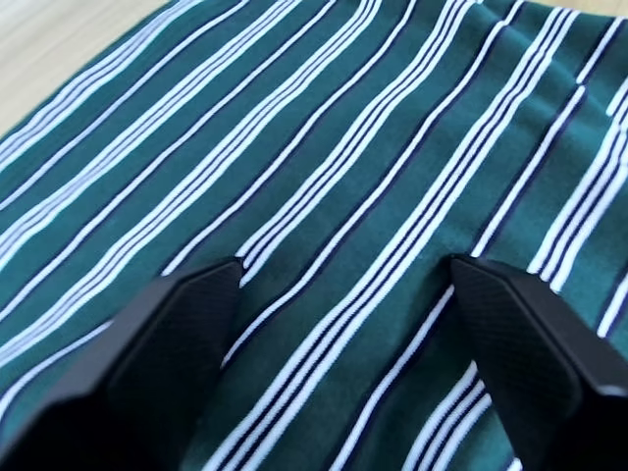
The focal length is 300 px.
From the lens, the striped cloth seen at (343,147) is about 117 mm away.
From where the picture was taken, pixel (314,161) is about 116 mm away.
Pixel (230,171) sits 119 mm from the camera.
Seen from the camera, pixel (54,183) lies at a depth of 124 mm.
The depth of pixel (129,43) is 151 mm.
